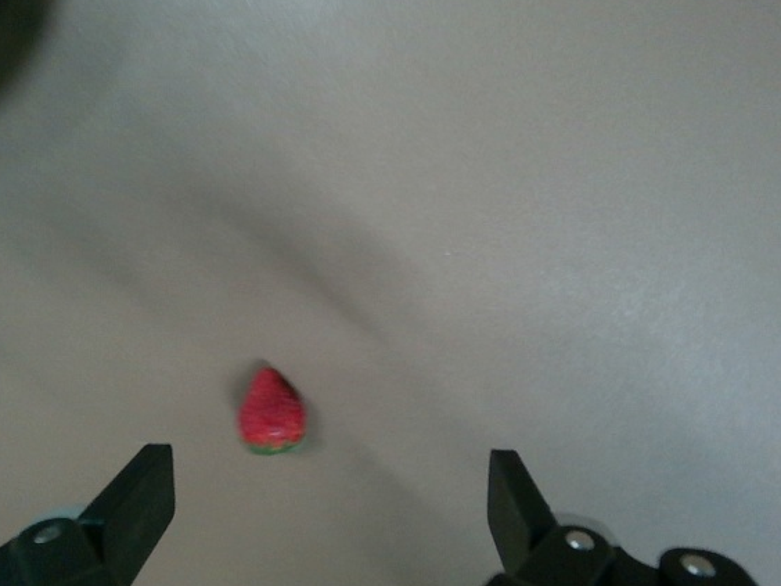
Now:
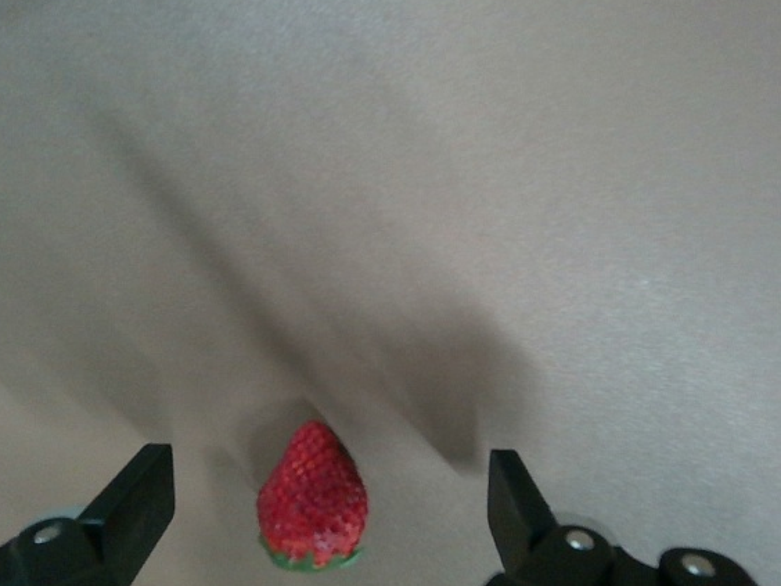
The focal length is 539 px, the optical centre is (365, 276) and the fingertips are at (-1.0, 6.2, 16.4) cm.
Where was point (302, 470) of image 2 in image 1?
[259, 394]
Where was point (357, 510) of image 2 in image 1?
[297, 414]
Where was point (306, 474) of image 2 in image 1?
[261, 395]
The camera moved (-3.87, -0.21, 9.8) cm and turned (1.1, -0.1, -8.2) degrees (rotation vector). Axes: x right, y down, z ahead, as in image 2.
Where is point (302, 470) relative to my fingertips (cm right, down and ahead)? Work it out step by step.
Same point in image 1: (259, 394)
Lens distortion: small
With the camera's turn undone = (259, 394) rotated by (-1.1, 0.1, 8.2) degrees = (243, 388)
Disparity in y = 388 − 470 = -82 px
Pixels from centre = 388 − 276 = 112 px
Depth = (focal length × move down − pixels from centre × move ahead) / disparity = (539 × (-0.21) − 112 × 9.8) / (-82) = (-113.19 − 1097.6) / (-82) = -1210.79 / (-82) = 14.8 cm
Right of the camera = (x − centre x) × depth / focal length = (302 − 365) × 14.8 / 539 = -1.7 cm
Down from the camera = (y − centre y) × depth / focal length = (470 − 276) × 14.8 / 539 = 5.3 cm
From the fingertips = (right, down, depth) − fingertips = (-1.7, 5.3, 14.8) − (-1.0, 6.2, 16.4) = (-0.7, -0.9, -1.6) cm
Would the fingertips close on that exact spot? maybe
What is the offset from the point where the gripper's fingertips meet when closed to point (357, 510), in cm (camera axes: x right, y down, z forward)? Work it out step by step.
Same point in image 1: (297, 414)
Lens distortion: small
With the camera's turn undone = (297, 414) rotated by (-1.1, 0.1, 8.2) degrees = (278, 414)
Disparity in y = 414 − 510 = -96 px
Pixels from centre = 414 − 276 = 138 px
Depth = (focal length × move down − pixels from centre × move ahead) / disparity = (539 × (-0.21) − 138 × 9.8) / (-96) = (-113.19 − 1352.4) / (-96) = -1465.59 / (-96) = 15.3 cm
Right of the camera = (x − centre x) × depth / focal length = (357 − 365) × 15.3 / 539 = -0.2 cm
Down from the camera = (y − centre y) × depth / focal length = (510 − 276) × 15.3 / 539 = 6.6 cm
From the fingertips = (right, down, depth) − fingertips = (-0.2, 6.6, 15.3) − (-1.0, 6.2, 16.4) = (0.8, 0.4, -1.1) cm
Would the fingertips close on that exact spot? yes
